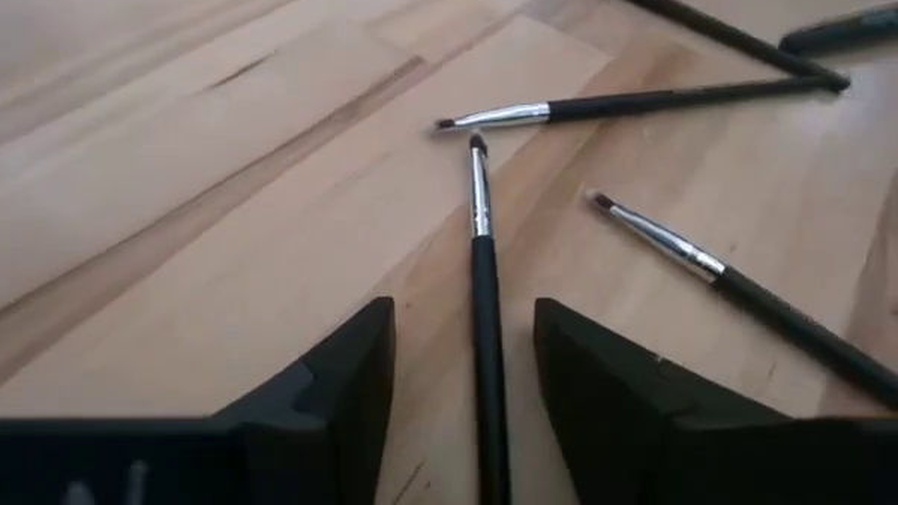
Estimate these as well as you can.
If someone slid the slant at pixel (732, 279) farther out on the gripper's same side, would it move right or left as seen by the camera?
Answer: right
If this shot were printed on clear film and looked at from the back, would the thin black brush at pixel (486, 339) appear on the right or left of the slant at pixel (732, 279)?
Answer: right
